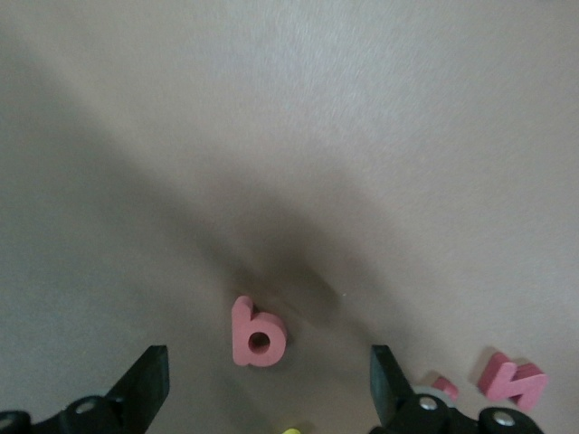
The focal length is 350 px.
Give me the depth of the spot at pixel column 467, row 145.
Around 149 millimeters.
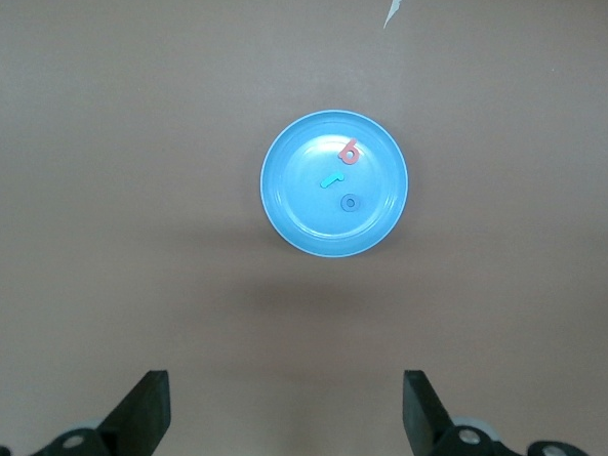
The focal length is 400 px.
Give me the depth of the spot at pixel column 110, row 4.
Around 522 millimeters.
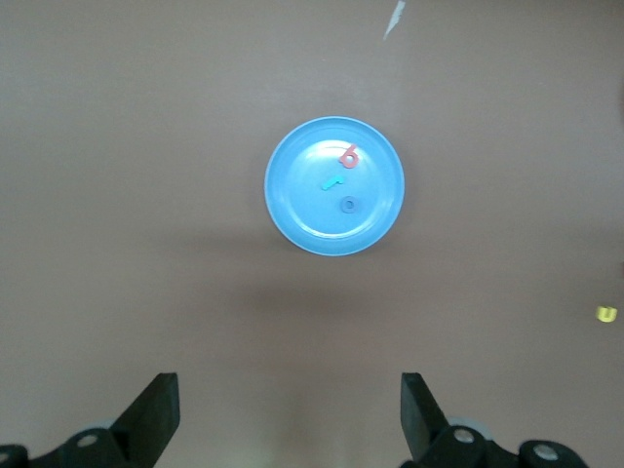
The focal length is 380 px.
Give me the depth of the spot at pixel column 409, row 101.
Around 539 millimeters.
